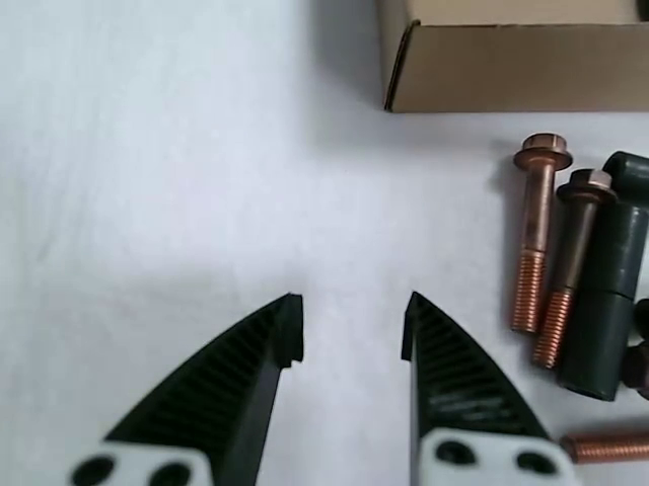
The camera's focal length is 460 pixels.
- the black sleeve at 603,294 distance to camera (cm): 16
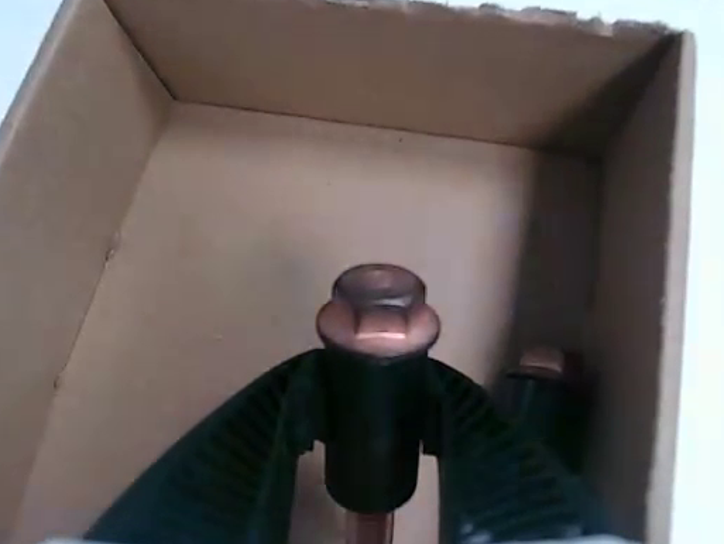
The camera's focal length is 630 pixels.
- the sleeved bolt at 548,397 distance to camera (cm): 15
